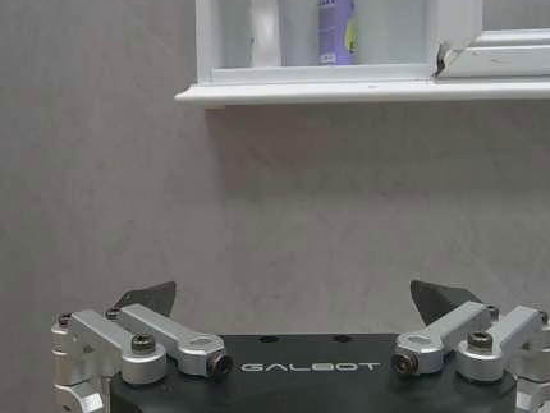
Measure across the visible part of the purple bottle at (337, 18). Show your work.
Actual size ≈ 4.2 cm
Opposite edges: (319, 18), (352, 18)
Size in the image = 352 − 319 = 33 px
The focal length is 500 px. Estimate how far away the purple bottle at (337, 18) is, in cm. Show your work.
Distance from the camera = focal length × actual size / size in the image = 500 × 4.2 / 33 = 63.6 cm
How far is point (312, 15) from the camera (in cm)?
68.0
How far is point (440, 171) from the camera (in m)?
0.675
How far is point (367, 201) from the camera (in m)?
0.692
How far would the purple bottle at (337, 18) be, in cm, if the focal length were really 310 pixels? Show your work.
Distance from the camera = focal length × actual size / size in the image = 310 × 4.2 / 33 = 39.5 cm
